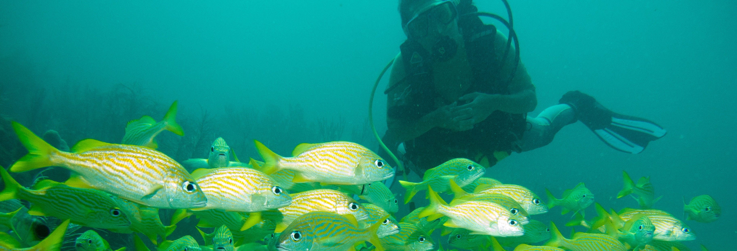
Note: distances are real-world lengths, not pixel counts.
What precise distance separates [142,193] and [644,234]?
3.48m

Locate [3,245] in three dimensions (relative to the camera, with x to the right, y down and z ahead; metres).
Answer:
(-1.70, 0.56, 1.31)

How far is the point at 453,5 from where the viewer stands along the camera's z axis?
13.0 ft

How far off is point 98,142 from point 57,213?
0.74 metres

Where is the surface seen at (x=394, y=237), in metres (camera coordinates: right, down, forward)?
(0.23, 0.99, 2.47)

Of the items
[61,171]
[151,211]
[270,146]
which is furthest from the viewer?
[270,146]

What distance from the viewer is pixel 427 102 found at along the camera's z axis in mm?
4305

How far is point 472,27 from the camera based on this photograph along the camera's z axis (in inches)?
165

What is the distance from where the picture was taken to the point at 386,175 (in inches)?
73.8

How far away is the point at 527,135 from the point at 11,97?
25.5 metres

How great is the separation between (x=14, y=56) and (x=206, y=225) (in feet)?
109

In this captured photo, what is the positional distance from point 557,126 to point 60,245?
726 centimetres

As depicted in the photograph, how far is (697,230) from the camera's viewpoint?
1928cm

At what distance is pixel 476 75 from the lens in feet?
13.8

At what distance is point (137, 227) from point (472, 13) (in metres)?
4.64

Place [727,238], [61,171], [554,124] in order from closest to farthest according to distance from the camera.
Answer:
[61,171], [554,124], [727,238]

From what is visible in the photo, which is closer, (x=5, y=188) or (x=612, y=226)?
(x=5, y=188)

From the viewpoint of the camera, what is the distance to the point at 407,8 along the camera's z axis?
168 inches

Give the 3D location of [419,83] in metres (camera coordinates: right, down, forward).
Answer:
(0.76, -0.63, 4.21)

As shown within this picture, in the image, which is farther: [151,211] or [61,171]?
[61,171]

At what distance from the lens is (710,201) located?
3373 millimetres

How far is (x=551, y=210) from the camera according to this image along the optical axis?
1311 centimetres

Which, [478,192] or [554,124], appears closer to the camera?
[478,192]
